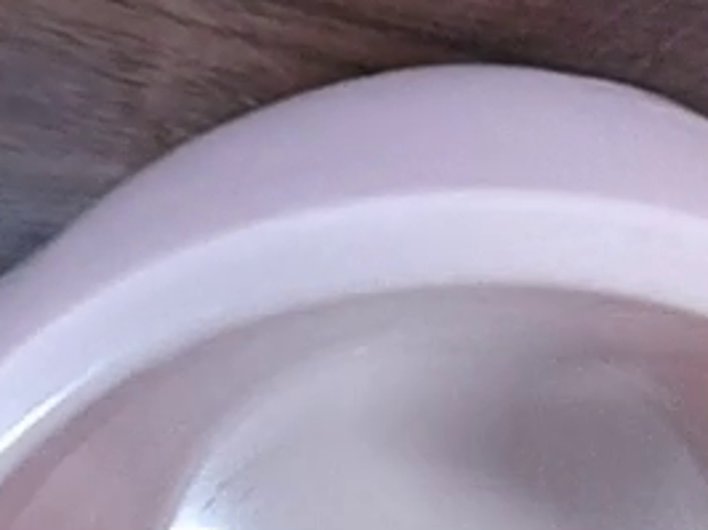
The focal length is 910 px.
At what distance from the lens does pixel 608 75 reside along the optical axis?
0.12 metres

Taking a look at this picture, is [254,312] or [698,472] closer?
[254,312]

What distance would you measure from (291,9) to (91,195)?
40 mm

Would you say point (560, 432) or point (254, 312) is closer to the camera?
point (254, 312)

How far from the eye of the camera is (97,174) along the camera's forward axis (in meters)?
0.13

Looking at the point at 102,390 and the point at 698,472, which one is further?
the point at 698,472

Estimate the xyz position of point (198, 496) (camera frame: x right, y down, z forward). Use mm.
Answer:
(-22, 34, 128)

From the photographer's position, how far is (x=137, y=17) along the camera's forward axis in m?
0.12

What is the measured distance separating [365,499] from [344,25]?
67 mm

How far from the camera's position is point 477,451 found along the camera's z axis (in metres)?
0.12

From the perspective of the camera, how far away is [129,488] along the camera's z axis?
0.390 feet

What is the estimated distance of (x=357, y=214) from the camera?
0.253 feet

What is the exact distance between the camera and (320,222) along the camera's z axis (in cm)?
7.8

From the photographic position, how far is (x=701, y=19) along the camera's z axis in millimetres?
120

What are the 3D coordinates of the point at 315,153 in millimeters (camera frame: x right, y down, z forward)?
(-4, -11, 89)

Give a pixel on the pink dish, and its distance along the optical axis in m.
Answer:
(504, 211), 0.076 m

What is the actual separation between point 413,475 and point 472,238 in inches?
2.31

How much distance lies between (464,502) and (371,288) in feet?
0.19
